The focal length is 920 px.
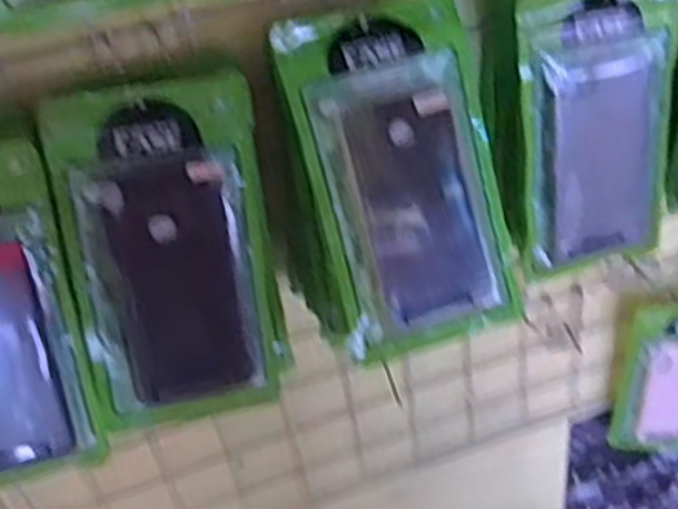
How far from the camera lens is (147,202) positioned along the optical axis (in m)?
0.54

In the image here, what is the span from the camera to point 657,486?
1.09 meters

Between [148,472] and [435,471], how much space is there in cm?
30.5

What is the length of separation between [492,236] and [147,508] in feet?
1.41

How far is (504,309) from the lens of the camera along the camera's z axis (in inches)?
22.43

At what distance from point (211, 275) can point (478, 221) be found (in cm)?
16.7

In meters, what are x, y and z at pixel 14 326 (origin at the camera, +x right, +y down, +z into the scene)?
(-0.191, 0.042, 0.545)

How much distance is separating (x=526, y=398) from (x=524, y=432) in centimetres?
6.0

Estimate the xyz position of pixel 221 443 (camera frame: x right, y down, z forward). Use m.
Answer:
(-0.103, 0.165, 0.806)

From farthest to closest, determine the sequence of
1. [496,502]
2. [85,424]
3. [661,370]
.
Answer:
[496,502] > [661,370] > [85,424]

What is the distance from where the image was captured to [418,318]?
0.56m

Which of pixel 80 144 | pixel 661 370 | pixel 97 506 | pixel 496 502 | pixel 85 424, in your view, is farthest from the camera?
pixel 496 502

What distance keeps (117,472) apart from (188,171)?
0.35 m

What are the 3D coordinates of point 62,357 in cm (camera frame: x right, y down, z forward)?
(-16.7, 6.2, 55.8)

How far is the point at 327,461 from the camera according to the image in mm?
863

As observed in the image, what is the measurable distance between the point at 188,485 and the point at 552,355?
356mm

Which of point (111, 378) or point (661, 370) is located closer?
point (111, 378)

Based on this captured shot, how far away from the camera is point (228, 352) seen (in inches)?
23.10

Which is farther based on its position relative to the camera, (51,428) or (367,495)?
(367,495)

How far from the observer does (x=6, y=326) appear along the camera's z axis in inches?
21.35

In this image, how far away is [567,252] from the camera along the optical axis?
65.0cm

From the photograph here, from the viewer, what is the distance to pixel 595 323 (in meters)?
0.85

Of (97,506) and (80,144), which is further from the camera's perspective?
(97,506)
